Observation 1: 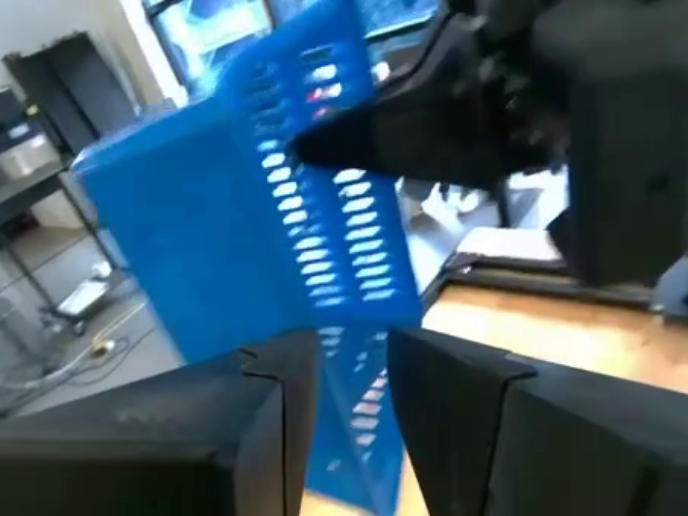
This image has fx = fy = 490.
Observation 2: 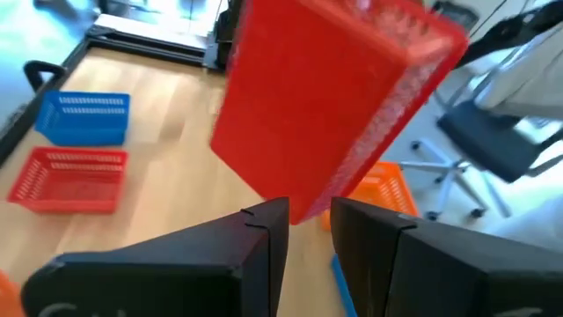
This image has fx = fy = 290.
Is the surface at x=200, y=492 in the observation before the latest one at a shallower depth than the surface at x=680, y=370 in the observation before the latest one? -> yes
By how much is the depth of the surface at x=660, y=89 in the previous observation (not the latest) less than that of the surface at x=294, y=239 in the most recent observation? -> 0.477 m
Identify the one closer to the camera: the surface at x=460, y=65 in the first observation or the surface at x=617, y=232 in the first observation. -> the surface at x=617, y=232 in the first observation
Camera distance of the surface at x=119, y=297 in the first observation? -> 3.407 m
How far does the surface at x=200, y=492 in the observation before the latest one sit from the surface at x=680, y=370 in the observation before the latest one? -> 0.696 m
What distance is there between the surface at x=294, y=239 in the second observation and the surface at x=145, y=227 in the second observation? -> 0.289 m
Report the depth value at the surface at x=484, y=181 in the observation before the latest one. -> 0.194 m
